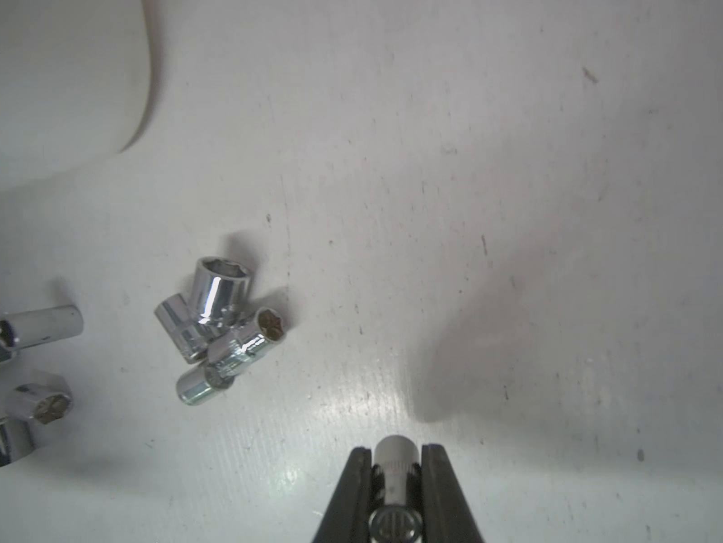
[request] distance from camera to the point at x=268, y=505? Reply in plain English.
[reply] Its depth is about 13.6 cm.
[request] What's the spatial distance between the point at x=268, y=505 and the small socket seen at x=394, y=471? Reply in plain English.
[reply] approx 9.2 cm
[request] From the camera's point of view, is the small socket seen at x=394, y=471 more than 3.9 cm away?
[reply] Yes
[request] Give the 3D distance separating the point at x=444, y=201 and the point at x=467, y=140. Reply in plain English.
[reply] ~1.8 cm
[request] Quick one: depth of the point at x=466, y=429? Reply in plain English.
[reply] Its depth is about 10.3 cm.
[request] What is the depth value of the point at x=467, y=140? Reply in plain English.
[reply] It's roughly 9.4 cm from the lens.
